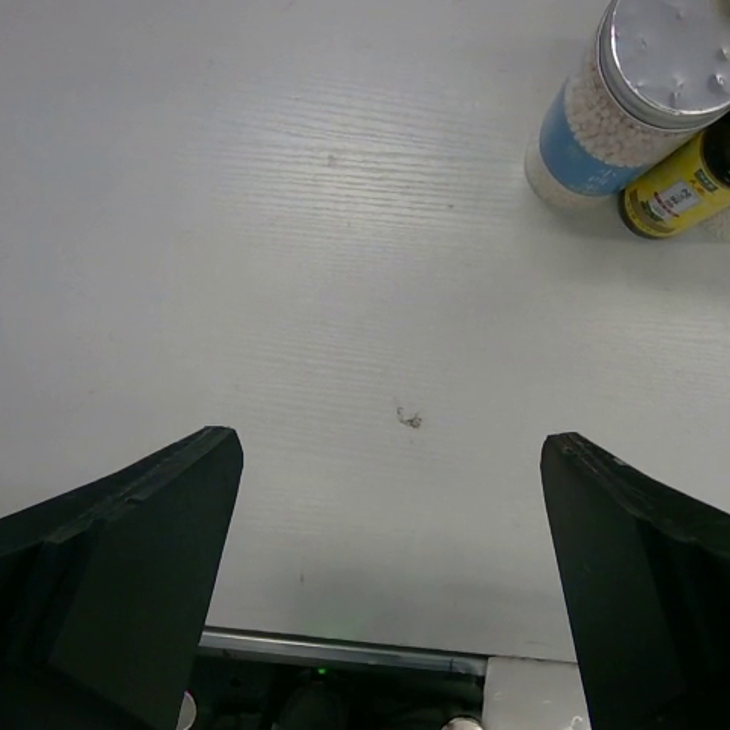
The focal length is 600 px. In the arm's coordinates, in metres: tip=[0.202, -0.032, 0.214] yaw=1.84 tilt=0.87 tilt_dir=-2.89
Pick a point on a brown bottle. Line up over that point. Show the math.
Brown bottle: at (721, 152)
Going straight down, the gripper lands at: (395, 400)
Gap right in the image: about 0.132 m
Gap up in the image: about 0.106 m
Image right, in the arm's axes = (cos(yaw), sin(yaw)) = (cos(1.84), sin(1.84)) = (-0.266, 0.964)
Image up, in the arm's axes = (-sin(yaw), cos(yaw)) = (-0.964, -0.266)
Move = gap right * image right + gap up * image up = 0.132 * (-0.266, 0.964) + 0.106 * (-0.964, -0.266) = (-0.137, 0.099) m
Target = tip + move = (0.202, -0.032) + (-0.137, 0.099) = (0.065, 0.067) m
Distance to move = sqrt((-0.137)^2 + 0.099^2) = 0.169 m
Lined up to begin with (within 0.02 m)? 0.169 >= 0.02, so no
